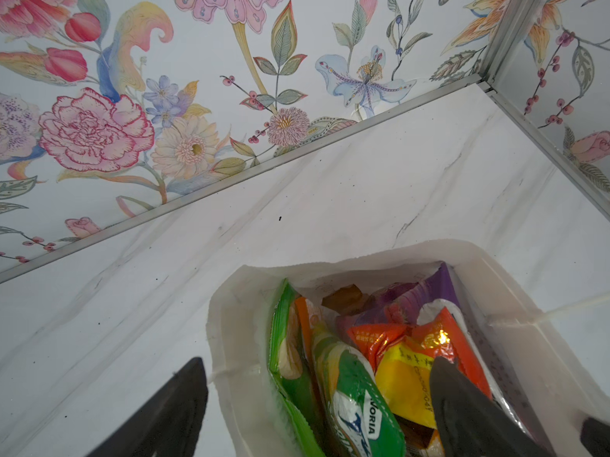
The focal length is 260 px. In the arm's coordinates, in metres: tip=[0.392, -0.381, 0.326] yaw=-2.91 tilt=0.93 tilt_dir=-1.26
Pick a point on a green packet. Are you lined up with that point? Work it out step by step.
Green packet: at (287, 365)
Where the gripper would land if lowered straight down: (331, 368)
Offset right in the image ≈ -0.038 m
Offset up in the image ≈ 0.002 m
Image right, in the arm's axes = (cos(yaw), sin(yaw)) = (cos(-2.91), sin(-2.91)) = (-0.973, -0.230)
Image up, in the arm's axes = (-sin(yaw), cos(yaw)) = (0.230, -0.973)
Move = offset right · image right + offset up · image up = -0.038 · (-0.973, -0.230) + 0.002 · (0.230, -0.973) = (0.037, 0.007) m
Target = tip + move = (0.392, -0.381) + (0.037, 0.007) = (0.429, -0.374) m
Length of the move = √(0.037² + 0.007²) = 0.038 m
Lined up (within 0.02 m)? 0.038 ≥ 0.02, so no
